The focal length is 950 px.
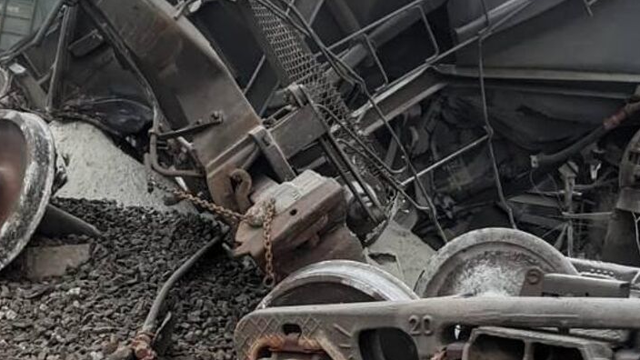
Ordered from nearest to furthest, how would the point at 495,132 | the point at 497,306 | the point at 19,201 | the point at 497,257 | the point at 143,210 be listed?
1. the point at 497,306
2. the point at 497,257
3. the point at 19,201
4. the point at 143,210
5. the point at 495,132

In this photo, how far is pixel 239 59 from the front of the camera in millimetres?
6333

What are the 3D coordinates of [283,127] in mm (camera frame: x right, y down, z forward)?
(-181, -257, 4636)

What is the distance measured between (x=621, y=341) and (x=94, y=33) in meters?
4.95

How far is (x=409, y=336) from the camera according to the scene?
2794 mm

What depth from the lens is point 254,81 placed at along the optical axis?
238 inches

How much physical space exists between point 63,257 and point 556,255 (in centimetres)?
257

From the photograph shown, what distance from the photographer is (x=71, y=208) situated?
5664 mm

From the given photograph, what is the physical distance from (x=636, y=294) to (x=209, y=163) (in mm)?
2181

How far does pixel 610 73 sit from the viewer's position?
660 centimetres

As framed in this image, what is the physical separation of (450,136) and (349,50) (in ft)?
3.49

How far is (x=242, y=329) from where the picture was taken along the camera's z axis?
3232mm

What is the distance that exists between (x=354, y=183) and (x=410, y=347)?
1466mm

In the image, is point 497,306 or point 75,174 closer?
point 497,306

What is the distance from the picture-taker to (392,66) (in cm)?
668

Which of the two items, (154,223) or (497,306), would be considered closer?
(497,306)

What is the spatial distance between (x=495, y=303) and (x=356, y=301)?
997 millimetres

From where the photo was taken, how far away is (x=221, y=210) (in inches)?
168

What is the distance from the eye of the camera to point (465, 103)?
661cm

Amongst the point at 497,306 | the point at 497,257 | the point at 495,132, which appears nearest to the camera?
the point at 497,306

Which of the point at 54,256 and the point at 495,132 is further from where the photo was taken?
the point at 495,132

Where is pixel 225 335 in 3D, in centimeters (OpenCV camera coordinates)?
(-42, 70, 427)

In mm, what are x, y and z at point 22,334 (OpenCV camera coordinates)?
(-1379, 715, 4334)
